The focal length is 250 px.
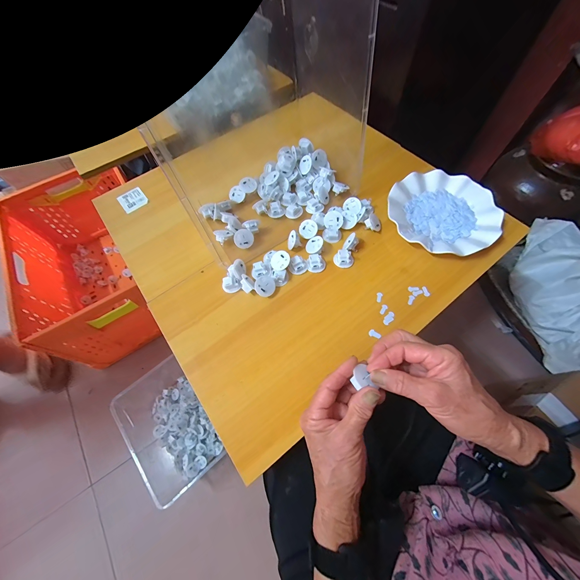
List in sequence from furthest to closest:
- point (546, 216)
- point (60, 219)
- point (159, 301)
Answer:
point (60, 219) → point (546, 216) → point (159, 301)

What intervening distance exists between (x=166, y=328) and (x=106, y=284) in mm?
841

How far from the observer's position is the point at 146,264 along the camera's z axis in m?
0.45

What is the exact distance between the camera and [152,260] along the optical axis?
0.45 metres

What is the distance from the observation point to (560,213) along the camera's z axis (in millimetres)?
779

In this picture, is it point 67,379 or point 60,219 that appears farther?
point 60,219

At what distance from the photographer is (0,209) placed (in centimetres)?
83.4

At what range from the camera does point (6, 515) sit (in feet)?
2.60

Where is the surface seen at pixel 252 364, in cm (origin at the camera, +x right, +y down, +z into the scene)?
(-5.3, 10.7, 35.9)

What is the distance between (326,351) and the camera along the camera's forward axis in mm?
355

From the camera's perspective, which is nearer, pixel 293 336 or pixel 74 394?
pixel 293 336

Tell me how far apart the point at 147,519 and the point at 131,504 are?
0.07 m

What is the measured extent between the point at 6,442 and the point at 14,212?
30.28 inches

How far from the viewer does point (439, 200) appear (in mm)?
466

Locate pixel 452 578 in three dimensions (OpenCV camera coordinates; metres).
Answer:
(0.151, 0.269, 0.234)

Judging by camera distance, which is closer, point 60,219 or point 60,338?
point 60,338

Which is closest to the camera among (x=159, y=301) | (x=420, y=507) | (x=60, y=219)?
(x=420, y=507)

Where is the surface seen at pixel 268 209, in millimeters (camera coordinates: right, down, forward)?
(-39, -148, 460)

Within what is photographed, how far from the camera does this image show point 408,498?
32.1 cm

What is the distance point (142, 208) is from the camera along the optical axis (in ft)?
1.65

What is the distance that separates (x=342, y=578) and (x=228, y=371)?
236 millimetres

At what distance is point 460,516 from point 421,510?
0.04 meters

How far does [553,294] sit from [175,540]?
135.9 cm
